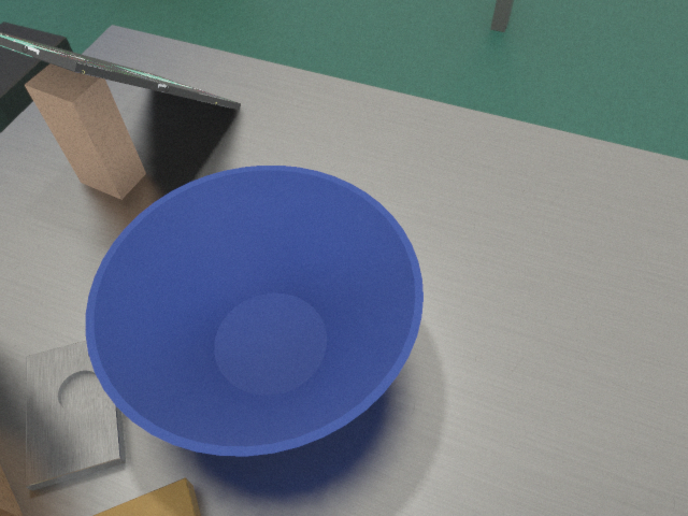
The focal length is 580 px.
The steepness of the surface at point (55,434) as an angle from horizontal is 0°.
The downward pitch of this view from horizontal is 55°.
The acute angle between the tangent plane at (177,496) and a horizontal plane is 0°.
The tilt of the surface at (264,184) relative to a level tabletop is 58°.
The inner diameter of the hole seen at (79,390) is 2.7 centimeters.
